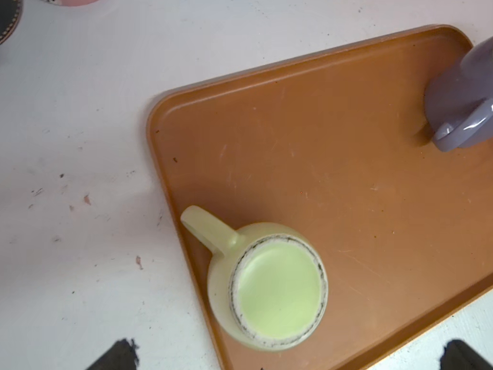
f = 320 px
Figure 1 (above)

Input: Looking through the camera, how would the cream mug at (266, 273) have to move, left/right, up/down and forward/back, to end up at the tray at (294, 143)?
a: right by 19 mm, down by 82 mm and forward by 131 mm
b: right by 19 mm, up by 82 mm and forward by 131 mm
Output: b
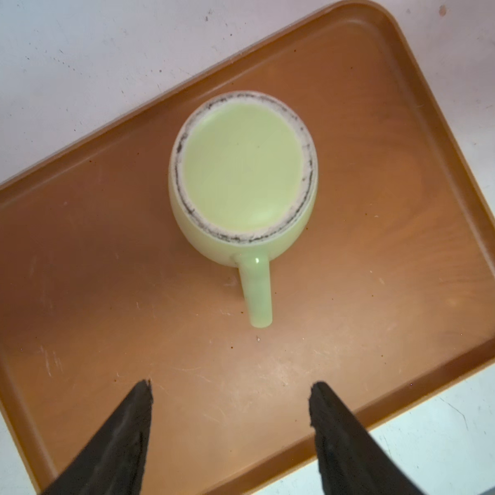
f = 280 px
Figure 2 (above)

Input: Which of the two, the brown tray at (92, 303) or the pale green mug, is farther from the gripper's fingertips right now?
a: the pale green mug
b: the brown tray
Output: b
